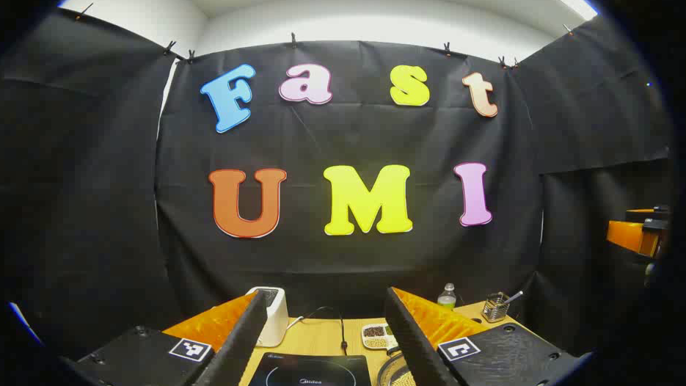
I want the one farther from the camera, the point at (x=388, y=131) or the small divided dish at pixel (x=377, y=335).
The point at (x=388, y=131), by depth.
I want the one farther from the camera, the white toaster at pixel (x=274, y=313) or the point at (x=323, y=245).
The point at (x=323, y=245), by depth.
I want the one farther from the camera, the point at (x=135, y=191) or the point at (x=517, y=196).
The point at (x=517, y=196), by depth.
The point at (x=353, y=259) and the small divided dish at pixel (x=377, y=335): distance?
Straight line: 33.3 centimetres.
Q: distance between the point at (x=323, y=245) and the white toaster at pixel (x=274, y=313)?
About 34.9 centimetres apart.
What distance is there between the point at (x=135, y=191) and the point at (x=388, y=131)?
roughly 103.6 centimetres
what is distance between the point at (x=161, y=255) and the point at (x=517, y=196)
They're about 156.3 centimetres apart.
